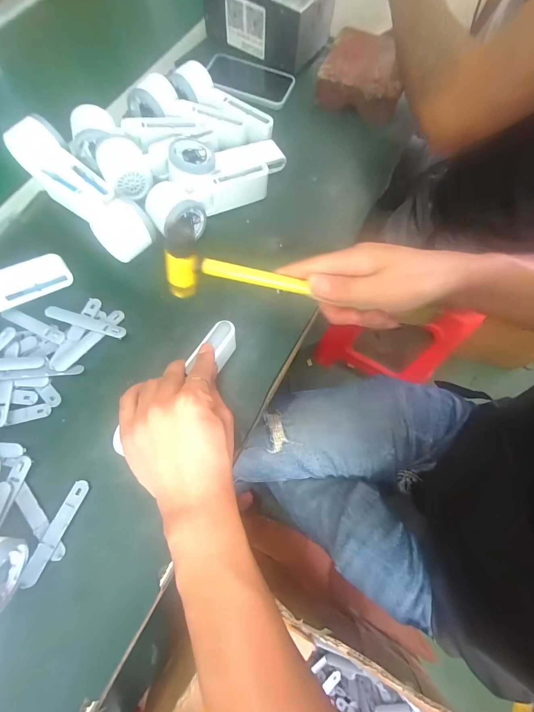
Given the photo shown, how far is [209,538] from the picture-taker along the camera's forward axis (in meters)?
0.213

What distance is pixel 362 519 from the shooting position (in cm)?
39.2

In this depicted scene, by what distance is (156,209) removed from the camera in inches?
15.77

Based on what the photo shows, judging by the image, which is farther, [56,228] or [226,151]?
[226,151]

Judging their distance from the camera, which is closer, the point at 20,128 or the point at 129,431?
the point at 129,431

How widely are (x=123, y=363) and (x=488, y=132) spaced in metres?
0.519

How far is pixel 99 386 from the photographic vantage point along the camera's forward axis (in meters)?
0.339

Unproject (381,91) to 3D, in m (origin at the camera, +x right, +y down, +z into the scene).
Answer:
(0.174, -0.395, 0.503)

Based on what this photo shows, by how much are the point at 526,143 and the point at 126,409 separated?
57.2cm

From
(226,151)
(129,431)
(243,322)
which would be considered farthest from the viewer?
(226,151)

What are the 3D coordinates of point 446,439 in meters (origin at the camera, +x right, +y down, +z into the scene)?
(0.248, 0.120, 0.418)

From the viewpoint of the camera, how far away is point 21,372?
0.327 meters

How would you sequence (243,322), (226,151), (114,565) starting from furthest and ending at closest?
(226,151) → (243,322) → (114,565)

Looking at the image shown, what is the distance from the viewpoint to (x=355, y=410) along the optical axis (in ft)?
1.379

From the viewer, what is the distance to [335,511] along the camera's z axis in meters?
0.409

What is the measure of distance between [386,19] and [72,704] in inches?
43.43

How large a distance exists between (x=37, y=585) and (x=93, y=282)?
1.066ft

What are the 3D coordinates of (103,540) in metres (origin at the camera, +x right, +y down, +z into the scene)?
(-0.158, 0.181, 0.284)

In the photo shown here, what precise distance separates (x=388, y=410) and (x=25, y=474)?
0.433 m

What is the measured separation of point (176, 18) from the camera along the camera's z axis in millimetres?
1057

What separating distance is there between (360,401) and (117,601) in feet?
1.161

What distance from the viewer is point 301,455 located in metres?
0.414

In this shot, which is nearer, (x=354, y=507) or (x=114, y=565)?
(x=114, y=565)
